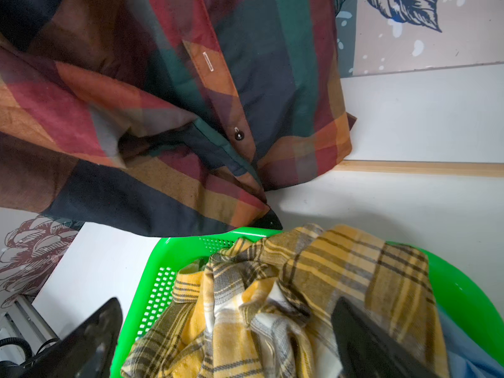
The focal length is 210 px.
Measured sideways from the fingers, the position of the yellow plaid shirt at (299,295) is 2.6 inches right.
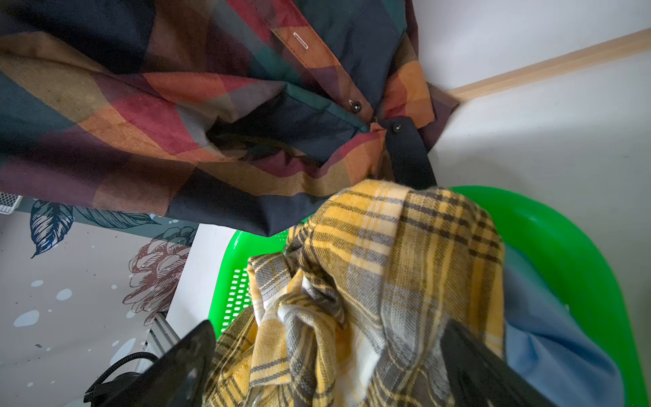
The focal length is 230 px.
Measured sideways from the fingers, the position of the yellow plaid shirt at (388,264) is 1.4 inches right.
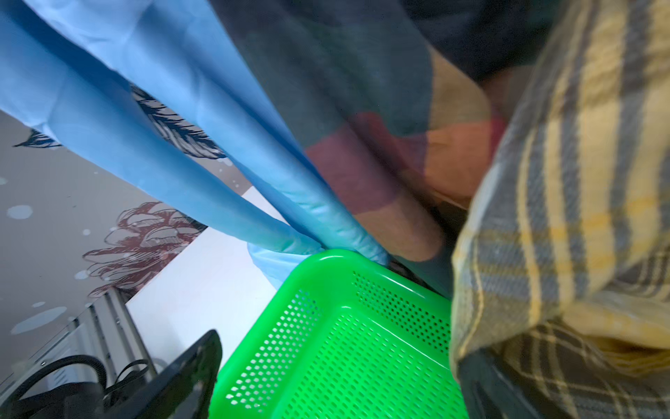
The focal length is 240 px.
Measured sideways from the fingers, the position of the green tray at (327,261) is 0.5 inches left.
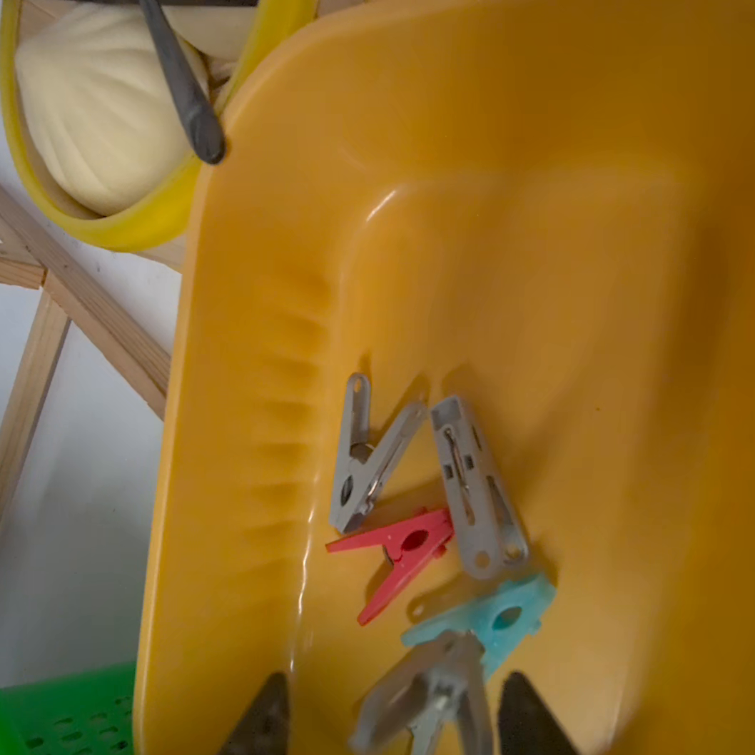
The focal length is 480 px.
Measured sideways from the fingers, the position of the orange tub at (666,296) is 3.1 inches right.
